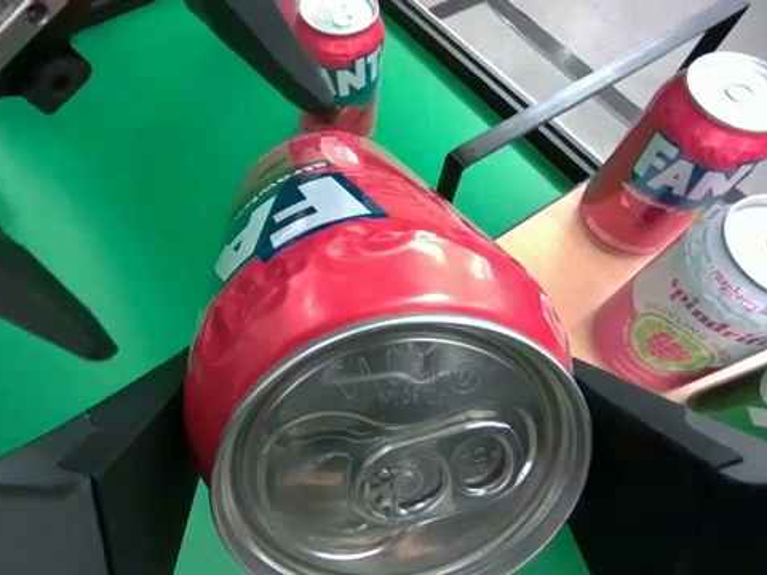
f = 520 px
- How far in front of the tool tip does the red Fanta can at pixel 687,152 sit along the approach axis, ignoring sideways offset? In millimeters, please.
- about 178 millimeters
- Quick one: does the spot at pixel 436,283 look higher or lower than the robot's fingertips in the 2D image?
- higher
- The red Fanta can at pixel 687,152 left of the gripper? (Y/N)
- N
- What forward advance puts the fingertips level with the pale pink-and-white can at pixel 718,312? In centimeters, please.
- about 11.1 centimeters
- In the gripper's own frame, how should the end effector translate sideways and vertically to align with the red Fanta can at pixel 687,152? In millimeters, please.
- right by 174 millimeters, then up by 26 millimeters
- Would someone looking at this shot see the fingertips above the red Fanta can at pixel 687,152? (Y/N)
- N
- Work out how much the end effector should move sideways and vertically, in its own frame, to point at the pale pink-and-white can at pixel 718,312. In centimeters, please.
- right by 16.0 centimeters, then down by 3.5 centimeters
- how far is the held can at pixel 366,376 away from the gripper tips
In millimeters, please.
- about 44 millimeters
